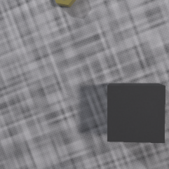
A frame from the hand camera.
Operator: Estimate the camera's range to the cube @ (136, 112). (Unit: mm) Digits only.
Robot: 229
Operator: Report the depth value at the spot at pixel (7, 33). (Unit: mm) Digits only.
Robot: 286
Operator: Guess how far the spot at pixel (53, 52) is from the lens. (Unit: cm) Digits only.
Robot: 28
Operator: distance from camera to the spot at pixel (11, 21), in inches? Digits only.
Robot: 11
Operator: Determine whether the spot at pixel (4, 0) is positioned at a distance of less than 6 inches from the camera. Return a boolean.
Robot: false
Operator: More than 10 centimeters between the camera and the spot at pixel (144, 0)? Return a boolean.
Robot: true
